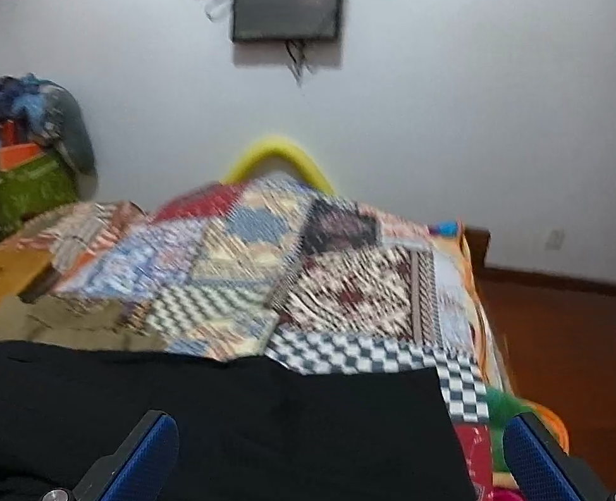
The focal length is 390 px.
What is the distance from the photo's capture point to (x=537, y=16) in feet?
3.84

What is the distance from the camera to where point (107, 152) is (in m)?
1.65

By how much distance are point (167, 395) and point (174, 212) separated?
0.53m

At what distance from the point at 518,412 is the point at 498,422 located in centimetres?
3.3

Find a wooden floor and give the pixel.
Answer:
[590, 345]

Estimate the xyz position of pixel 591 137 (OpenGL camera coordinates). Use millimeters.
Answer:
(1219, 557, -1351)

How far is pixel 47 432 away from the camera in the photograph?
29.8 cm

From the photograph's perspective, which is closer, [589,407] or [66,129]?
[589,407]

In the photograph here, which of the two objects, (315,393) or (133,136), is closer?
(315,393)

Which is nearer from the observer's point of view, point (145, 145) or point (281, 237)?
point (281, 237)

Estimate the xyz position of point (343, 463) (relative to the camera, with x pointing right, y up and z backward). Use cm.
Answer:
(2.9, -18.8, -31.1)

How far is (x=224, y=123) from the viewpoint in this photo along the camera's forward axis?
1.56 metres

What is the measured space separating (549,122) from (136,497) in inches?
69.96

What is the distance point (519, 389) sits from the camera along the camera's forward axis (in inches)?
42.52

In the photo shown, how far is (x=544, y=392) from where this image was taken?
3.484ft

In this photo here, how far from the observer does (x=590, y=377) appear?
109.9 cm

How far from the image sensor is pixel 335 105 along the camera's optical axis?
1488mm

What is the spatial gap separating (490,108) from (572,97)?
393 millimetres
